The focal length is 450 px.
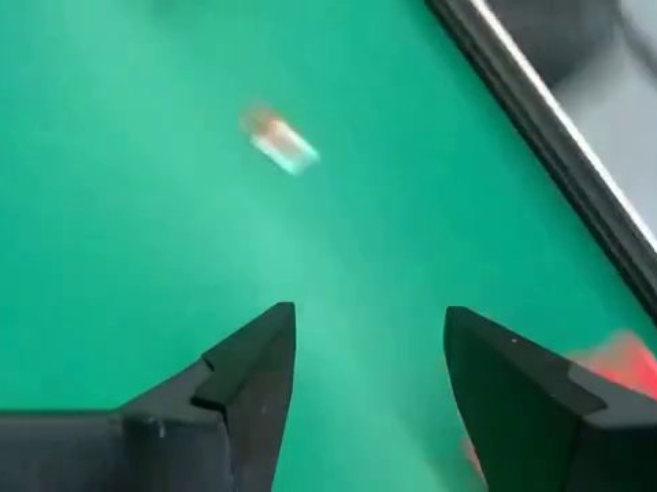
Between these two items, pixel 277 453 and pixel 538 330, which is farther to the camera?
pixel 538 330

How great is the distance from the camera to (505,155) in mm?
305

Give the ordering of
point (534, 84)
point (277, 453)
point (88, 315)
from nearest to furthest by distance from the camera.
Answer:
point (277, 453)
point (88, 315)
point (534, 84)

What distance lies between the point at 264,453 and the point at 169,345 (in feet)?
0.592

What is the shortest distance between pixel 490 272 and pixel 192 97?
0.717 ft

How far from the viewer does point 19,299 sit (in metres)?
0.235

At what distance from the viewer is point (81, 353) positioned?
0.766 ft

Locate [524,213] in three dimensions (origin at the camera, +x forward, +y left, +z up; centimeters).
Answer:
(29.6, -13.2, 2.2)

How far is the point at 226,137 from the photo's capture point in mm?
275

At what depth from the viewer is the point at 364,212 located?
27.8cm

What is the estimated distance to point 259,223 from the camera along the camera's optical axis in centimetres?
26.6

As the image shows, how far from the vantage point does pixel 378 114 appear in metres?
0.297

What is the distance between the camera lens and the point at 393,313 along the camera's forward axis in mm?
265

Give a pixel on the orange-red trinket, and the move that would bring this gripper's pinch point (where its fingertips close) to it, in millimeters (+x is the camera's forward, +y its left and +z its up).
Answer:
(278, 141), offset (170, 43, 85)

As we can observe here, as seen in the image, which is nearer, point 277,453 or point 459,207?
point 277,453

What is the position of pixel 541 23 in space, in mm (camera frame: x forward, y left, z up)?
(339, -164, 172)

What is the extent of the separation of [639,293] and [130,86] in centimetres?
35.8

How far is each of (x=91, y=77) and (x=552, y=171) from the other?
308mm
